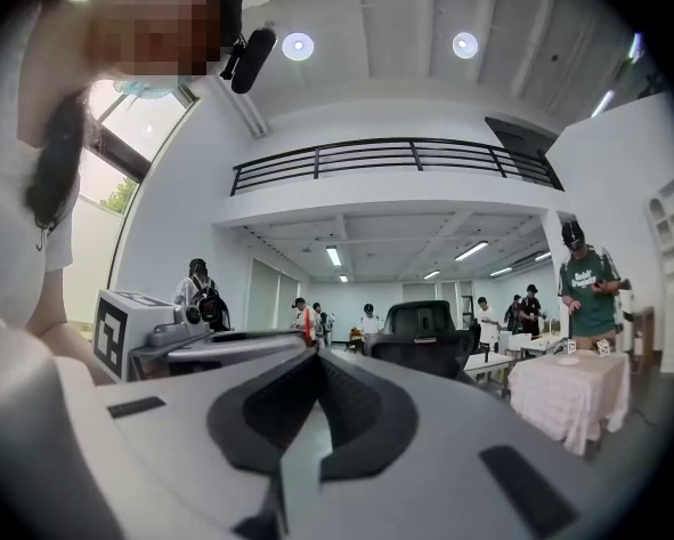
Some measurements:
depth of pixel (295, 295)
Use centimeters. 478.6 centimeters or so.
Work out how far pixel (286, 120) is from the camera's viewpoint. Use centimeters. Roughly 274.4 centimeters.
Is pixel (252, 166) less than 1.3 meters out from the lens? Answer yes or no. No
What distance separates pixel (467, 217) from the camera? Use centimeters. It's about 216.0 centimeters away.
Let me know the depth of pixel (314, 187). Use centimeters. I'd estimate 210.0 centimeters.
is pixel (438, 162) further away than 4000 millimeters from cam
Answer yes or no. No
